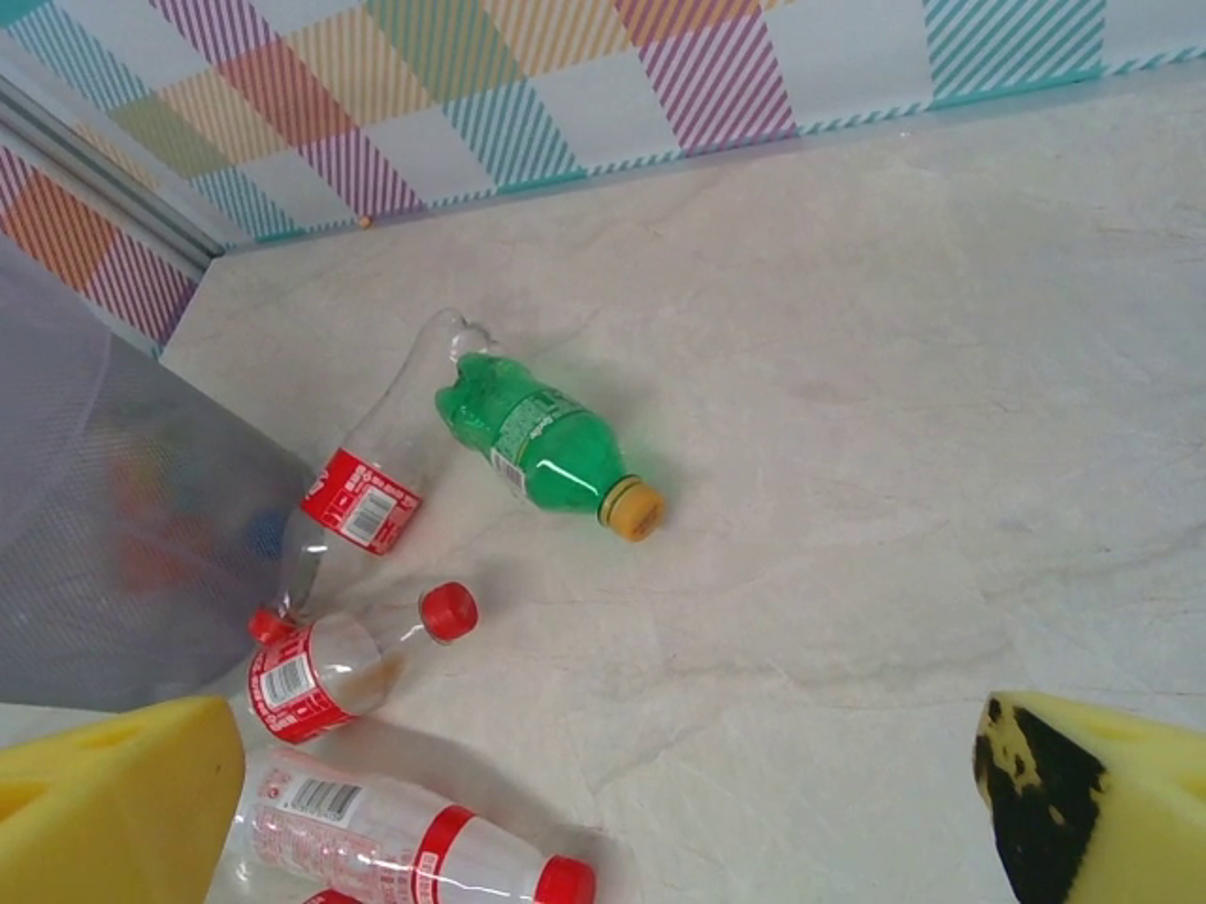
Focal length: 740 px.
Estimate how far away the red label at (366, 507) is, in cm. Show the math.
Actual span ≈ 6.1 cm
Opposite edges: (319, 478), (402, 529)
Apparent span = √((402 − 319)² + (529 − 478)²) = 97 px
Distance from the camera = focal length × actual span / apparent span = 740 × 6.1 / 97 = 46.5 cm
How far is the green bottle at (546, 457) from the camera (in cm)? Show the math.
Actual span ≈ 5.8 cm
Opposite edges: (520, 493), (584, 408)
Apparent span = √((584 − 520)² + (493 − 408)²) = 106 px
Distance from the camera = focal length × actual span / apparent span = 740 × 5.8 / 106 = 40.5 cm
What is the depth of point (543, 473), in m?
0.40
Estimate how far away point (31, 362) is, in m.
0.36
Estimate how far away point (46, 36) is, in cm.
61.6
